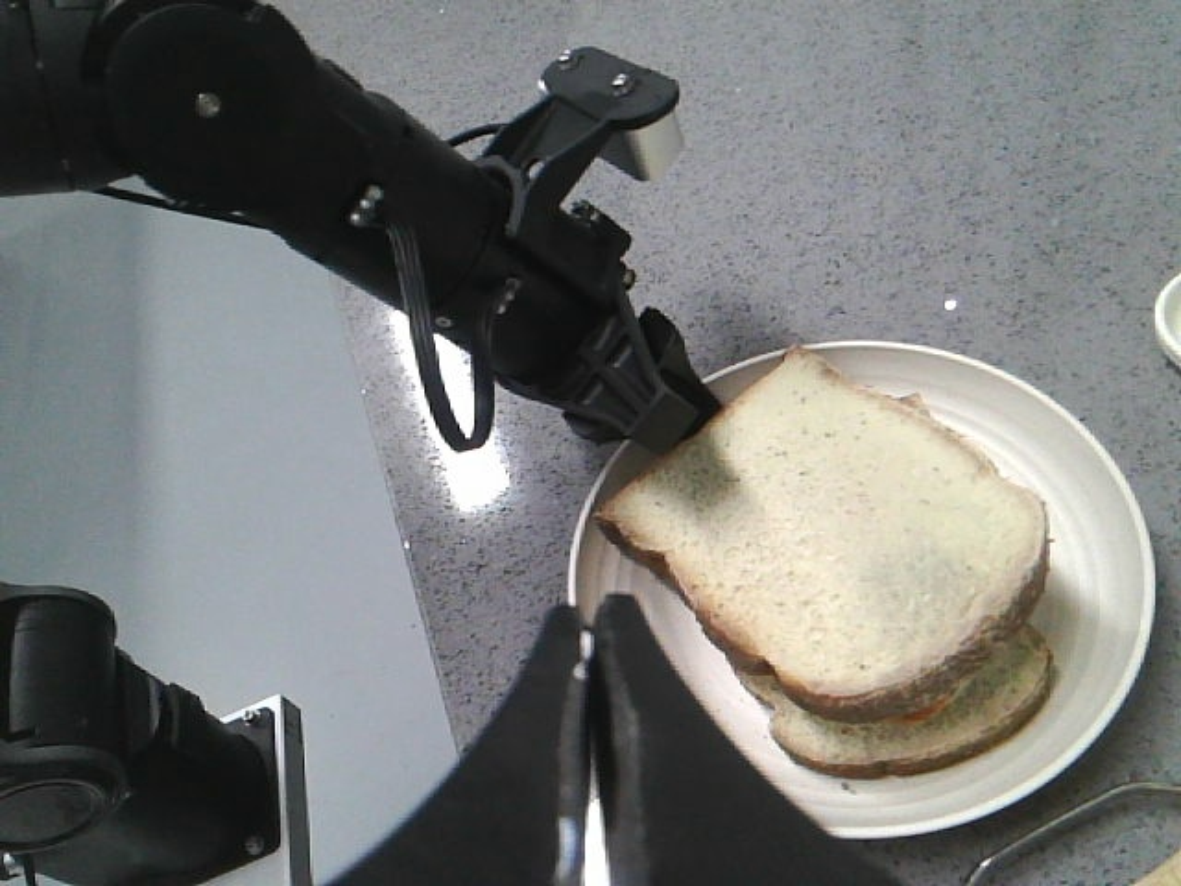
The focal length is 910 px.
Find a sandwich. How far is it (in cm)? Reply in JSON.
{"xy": [842, 543], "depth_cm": 30.0}
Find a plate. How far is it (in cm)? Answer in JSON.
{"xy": [1093, 613], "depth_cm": 30.7}
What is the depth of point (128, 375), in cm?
206.5
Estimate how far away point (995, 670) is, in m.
0.29
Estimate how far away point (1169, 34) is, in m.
0.49
